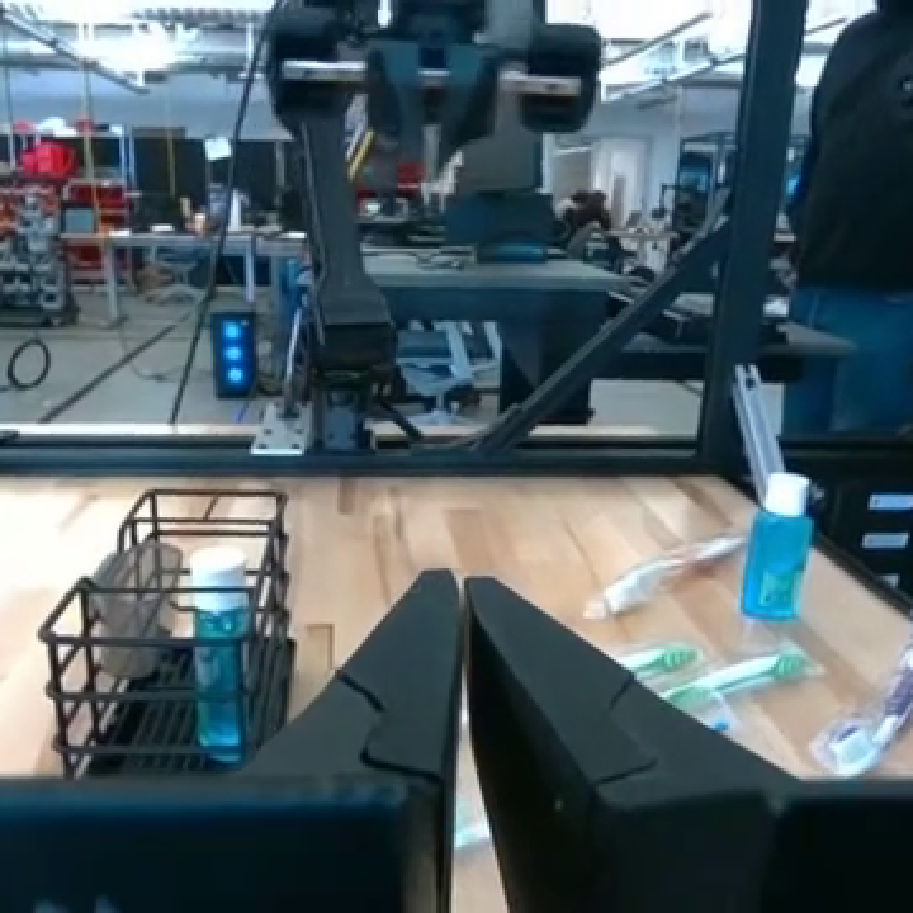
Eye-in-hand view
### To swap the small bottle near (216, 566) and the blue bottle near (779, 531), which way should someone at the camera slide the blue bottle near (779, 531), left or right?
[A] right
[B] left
B

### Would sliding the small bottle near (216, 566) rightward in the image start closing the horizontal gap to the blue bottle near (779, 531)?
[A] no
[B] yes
B

